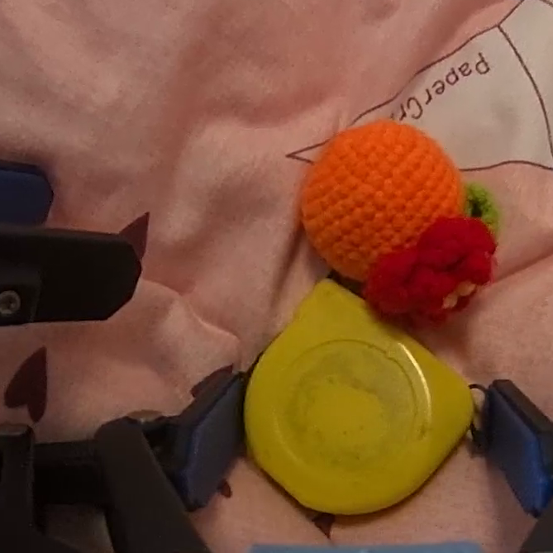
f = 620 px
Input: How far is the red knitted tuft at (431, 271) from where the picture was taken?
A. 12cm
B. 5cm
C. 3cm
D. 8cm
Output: A. 12cm
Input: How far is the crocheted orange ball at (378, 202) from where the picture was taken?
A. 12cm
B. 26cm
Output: A. 12cm
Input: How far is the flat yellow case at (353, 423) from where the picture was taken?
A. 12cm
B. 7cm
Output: A. 12cm
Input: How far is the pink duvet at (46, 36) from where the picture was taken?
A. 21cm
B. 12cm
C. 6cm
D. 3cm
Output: B. 12cm
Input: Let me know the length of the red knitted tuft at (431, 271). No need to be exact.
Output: 3cm.
